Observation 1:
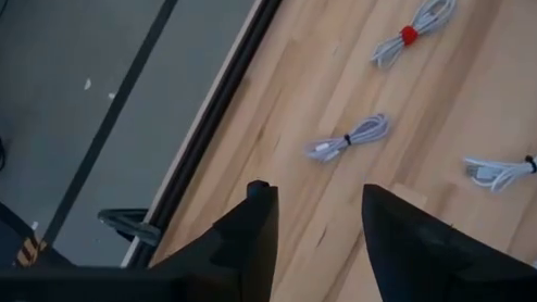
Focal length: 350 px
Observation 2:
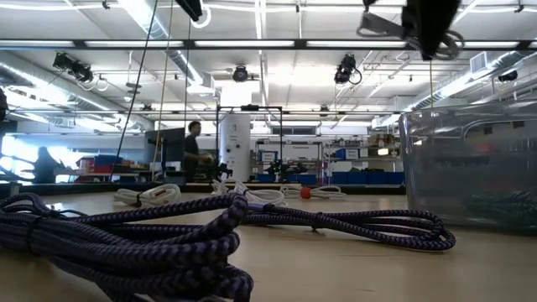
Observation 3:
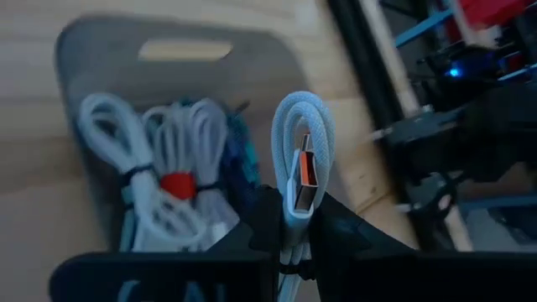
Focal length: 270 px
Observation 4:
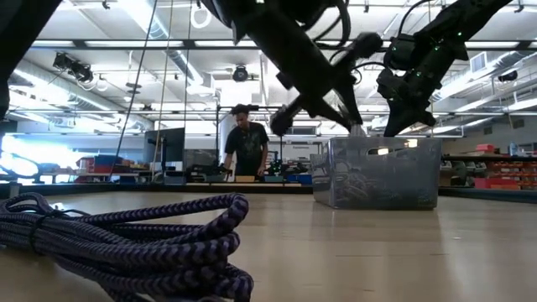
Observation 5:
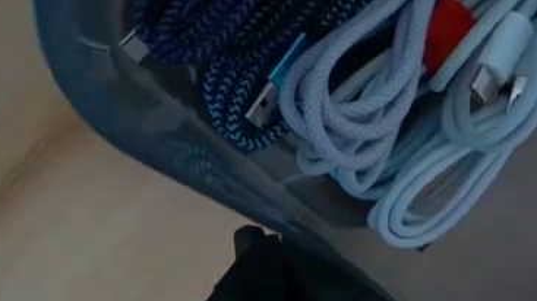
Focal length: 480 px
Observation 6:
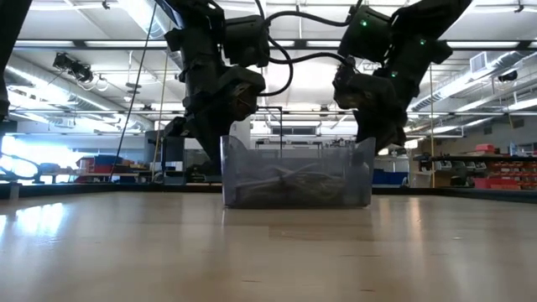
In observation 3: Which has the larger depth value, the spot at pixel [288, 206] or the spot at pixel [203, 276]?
The spot at pixel [288, 206].

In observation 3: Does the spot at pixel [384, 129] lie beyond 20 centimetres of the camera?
Yep.

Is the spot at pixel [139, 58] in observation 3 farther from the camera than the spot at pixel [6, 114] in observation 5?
Yep.

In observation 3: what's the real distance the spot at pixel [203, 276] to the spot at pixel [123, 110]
Around 15 centimetres.

